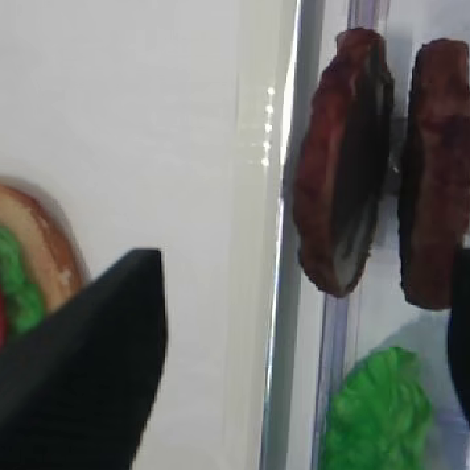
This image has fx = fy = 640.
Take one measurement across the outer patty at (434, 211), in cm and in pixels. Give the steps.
Actual span ≈ 8.6 cm
Endpoints: (427, 309), (449, 39)
Span in the image = sqrt((449 - 427)^2 + (309 - 39)^2) = 271 px
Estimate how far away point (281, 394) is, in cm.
28.9
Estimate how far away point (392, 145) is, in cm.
26.6
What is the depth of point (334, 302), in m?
0.285
